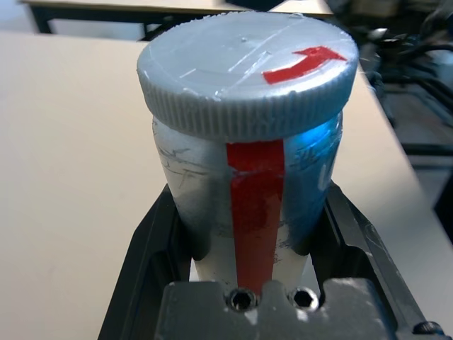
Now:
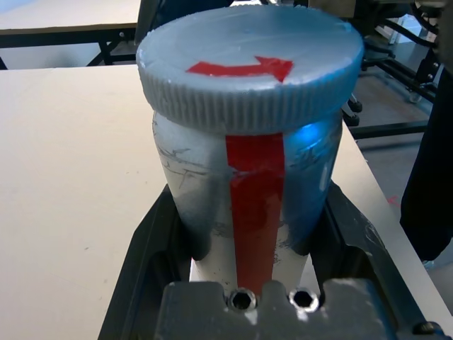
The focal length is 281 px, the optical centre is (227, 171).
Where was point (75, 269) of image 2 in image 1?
[113, 213]
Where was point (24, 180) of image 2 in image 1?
[72, 131]
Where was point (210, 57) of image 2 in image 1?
moved
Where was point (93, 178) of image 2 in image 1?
[135, 138]
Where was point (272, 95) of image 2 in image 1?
moved
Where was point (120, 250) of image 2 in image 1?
hidden
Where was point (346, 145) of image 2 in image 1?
[386, 143]
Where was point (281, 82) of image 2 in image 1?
moved
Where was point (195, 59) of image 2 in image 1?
moved
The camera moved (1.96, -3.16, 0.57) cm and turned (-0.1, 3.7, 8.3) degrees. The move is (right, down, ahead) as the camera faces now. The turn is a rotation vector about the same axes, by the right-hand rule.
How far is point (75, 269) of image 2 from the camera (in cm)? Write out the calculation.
Same point in image 1: (113, 213)
Lens distortion: small
Without the rotation = (113, 213) rotated by (0.1, -3.7, -8.3) degrees = (99, 231)
Disparity in y = 231 - 269 = -38 px
Pixels from centre = 231 - 171 = 60 px
Depth = (focal length * move down - pixels from centre * move ahead) / disparity = (281 * (-3.16) - 60 * 0.57) / (-38) = (-887.96 - 34.2) / (-38) = -922.16 / (-38) = 24.3 cm
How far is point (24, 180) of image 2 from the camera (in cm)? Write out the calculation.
Same point in image 1: (72, 131)
Lens distortion: small
Without the rotation = (72, 131) rotated by (0.1, -3.7, -8.3) degrees = (43, 154)
Disparity in y = 154 - 180 = -26 px
Pixels from centre = 154 - 171 = -17 px
Depth = (focal length * move down - pixels from centre * move ahead) / disparity = (281 * (-3.16) - (-17) * 0.57) / (-26) = (-887.96 - (-9.69)) / (-26) = -878.27 / (-26) = 33.8 cm
